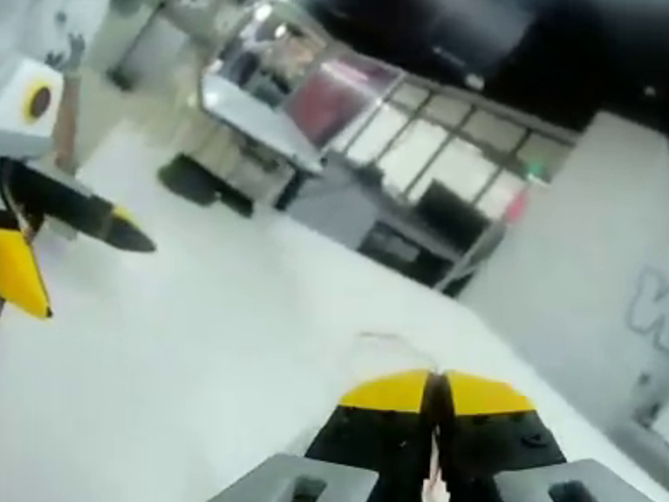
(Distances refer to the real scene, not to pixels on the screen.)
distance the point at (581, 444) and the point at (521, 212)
I'd say 266.3 centimetres.
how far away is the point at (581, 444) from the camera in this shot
Somewhere near 59.7 centimetres.
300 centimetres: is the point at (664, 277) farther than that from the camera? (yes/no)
no
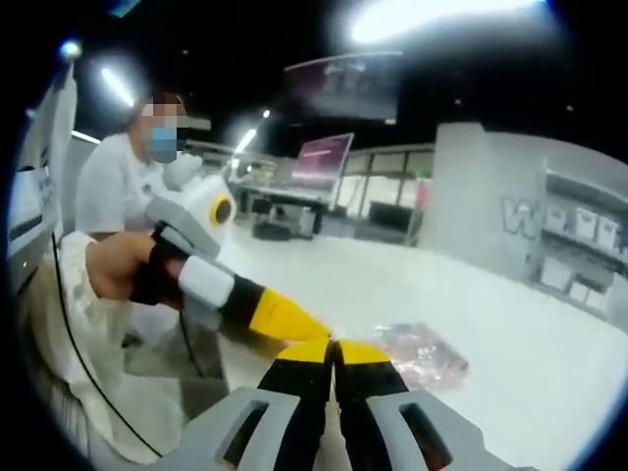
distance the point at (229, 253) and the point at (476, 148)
I'd say 326.9 centimetres.
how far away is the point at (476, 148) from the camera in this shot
Somewhere near 218.9 centimetres.
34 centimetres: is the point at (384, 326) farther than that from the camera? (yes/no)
no
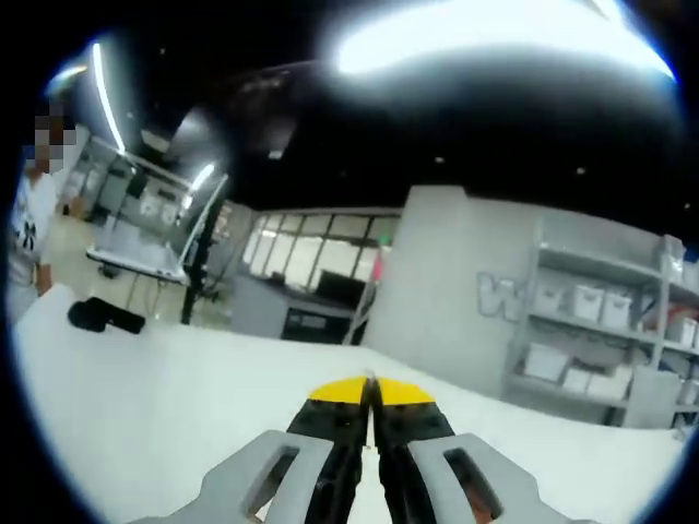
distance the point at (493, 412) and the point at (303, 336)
I'd say 196.7 centimetres.
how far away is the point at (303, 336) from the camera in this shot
Somewhere near 220.6 centimetres.
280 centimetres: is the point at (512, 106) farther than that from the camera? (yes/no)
no
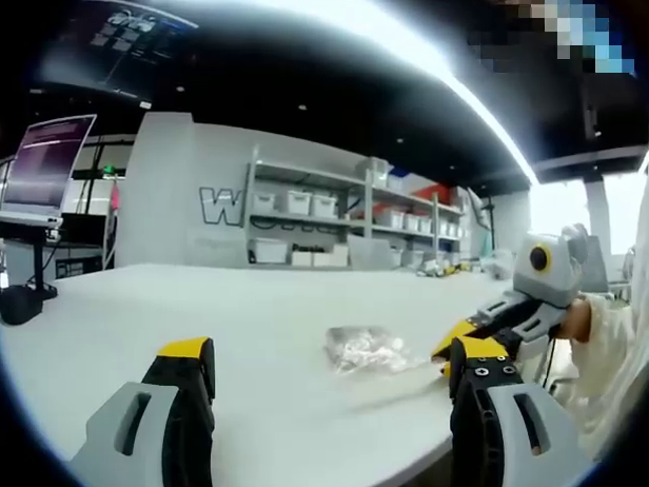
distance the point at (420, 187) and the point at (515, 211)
I'd say 273.3 centimetres.
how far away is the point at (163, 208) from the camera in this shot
Somewhere near 226.9 centimetres.
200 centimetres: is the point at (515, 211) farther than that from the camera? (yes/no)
yes
